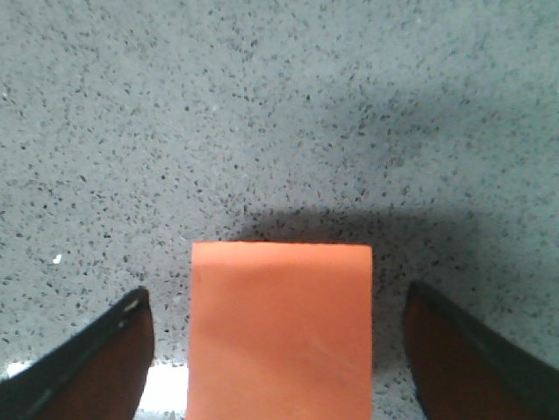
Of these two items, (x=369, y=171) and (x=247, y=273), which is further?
(x=369, y=171)

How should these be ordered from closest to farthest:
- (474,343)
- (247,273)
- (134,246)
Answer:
(474,343) → (247,273) → (134,246)

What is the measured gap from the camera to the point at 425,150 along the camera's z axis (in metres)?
0.208

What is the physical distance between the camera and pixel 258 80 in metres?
0.213

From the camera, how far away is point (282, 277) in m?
0.140

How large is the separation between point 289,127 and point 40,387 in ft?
0.527

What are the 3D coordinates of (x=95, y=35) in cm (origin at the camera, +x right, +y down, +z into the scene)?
(-9.3, -8.8, 21.7)

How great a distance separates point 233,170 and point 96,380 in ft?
0.445

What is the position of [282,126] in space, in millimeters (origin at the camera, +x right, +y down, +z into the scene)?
(1, -41, 210)

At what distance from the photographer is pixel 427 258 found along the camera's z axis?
0.659ft

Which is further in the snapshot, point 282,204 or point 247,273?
point 282,204

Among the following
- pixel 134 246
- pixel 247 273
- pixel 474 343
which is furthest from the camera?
pixel 134 246

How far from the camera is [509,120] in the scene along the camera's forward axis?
209 millimetres

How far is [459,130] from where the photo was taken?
209 millimetres

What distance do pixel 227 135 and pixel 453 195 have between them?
11.1cm

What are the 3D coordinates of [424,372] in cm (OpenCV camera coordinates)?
(3.4, 3.8, 10.3)

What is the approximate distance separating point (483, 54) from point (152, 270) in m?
0.191

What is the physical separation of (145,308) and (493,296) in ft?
0.525

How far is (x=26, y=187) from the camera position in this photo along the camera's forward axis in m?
0.207

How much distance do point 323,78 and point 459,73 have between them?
67mm

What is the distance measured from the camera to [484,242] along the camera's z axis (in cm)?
20.1

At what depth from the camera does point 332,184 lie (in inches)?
8.10

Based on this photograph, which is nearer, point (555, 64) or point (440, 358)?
point (440, 358)
